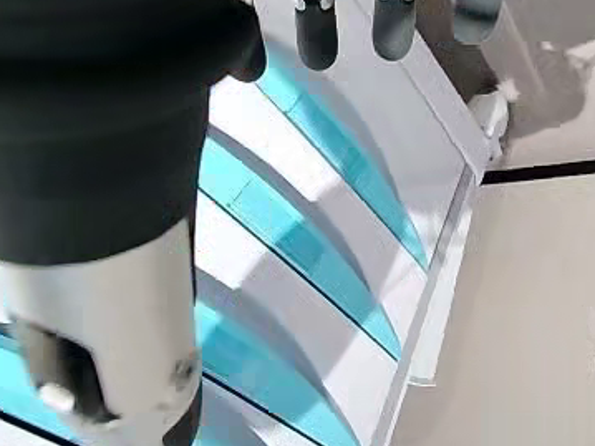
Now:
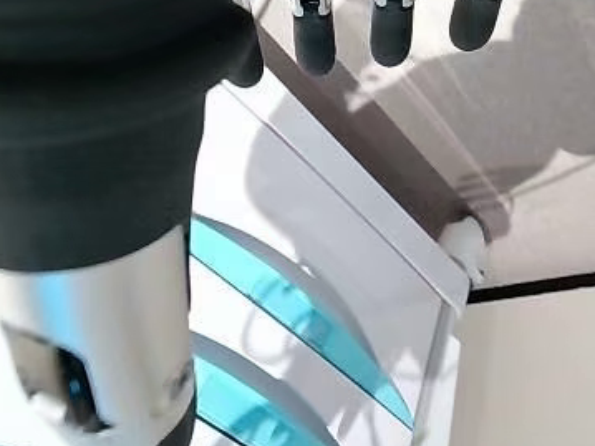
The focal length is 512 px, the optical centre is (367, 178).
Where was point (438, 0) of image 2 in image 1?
out of view
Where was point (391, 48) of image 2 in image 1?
on the gripper
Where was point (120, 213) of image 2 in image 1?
on the gripper
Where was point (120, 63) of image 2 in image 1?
on the gripper
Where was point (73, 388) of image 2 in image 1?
on the gripper
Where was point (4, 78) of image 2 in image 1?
on the gripper
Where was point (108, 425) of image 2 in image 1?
on the gripper
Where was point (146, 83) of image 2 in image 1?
on the gripper
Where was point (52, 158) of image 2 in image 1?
on the gripper
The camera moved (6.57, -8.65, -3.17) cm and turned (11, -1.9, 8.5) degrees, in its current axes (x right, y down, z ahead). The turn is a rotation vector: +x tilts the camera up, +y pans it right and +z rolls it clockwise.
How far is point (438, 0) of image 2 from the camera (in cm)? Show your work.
In image 1: out of view, so can't triangulate
Depth by eye ≈ 74.6 cm
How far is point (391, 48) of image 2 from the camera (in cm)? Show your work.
In image 1: it moves with the camera, so can't triangulate
Depth by eye ≈ 19.3 cm
